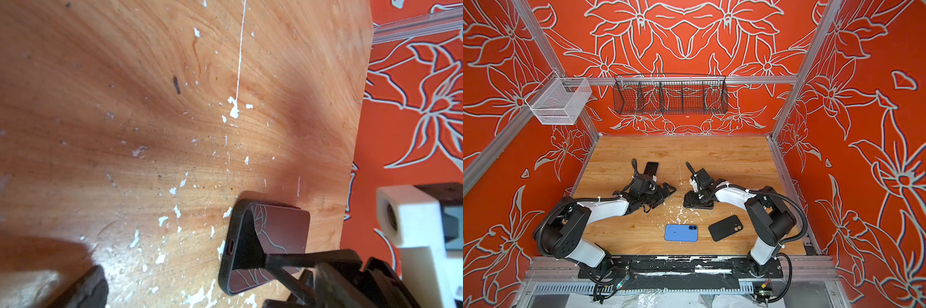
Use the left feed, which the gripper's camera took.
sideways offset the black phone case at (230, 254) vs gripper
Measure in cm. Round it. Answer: right: 2
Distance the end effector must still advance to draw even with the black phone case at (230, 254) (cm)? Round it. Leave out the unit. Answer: 6
